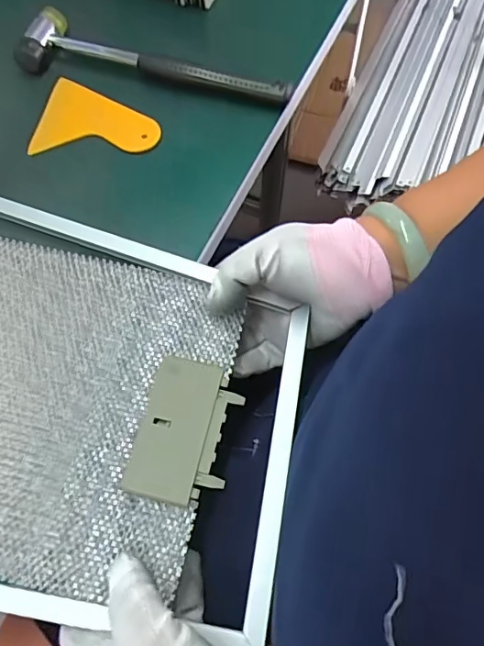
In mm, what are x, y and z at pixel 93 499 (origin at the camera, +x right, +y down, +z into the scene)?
(-86, 102, 298)

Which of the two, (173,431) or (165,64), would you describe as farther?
(165,64)

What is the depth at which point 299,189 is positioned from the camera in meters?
1.283

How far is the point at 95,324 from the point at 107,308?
1.3 cm

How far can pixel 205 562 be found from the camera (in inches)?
12.50

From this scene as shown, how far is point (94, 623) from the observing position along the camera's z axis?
263 mm

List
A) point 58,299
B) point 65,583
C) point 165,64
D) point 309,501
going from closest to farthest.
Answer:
point 309,501 < point 65,583 < point 58,299 < point 165,64

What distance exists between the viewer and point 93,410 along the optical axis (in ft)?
1.052

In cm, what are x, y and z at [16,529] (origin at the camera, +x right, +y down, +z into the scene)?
(-12.5, 11.5, 28.7)

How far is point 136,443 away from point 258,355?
0.106m

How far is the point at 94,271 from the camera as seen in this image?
35.8cm

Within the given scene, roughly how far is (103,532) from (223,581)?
0.266ft

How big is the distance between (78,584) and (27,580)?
0.027 meters

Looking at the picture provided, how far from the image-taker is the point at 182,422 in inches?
12.38

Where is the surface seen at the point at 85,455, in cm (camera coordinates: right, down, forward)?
(-9.4, 7.9, 30.9)

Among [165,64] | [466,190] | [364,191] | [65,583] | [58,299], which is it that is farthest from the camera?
[364,191]

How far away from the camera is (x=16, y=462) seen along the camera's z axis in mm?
303

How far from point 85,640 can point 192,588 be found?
7.0 centimetres

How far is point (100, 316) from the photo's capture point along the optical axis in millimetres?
347

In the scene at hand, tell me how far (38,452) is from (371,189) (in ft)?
1.456

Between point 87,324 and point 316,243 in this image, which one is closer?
point 316,243

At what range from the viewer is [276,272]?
31.4 centimetres

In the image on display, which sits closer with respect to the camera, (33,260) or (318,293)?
(318,293)
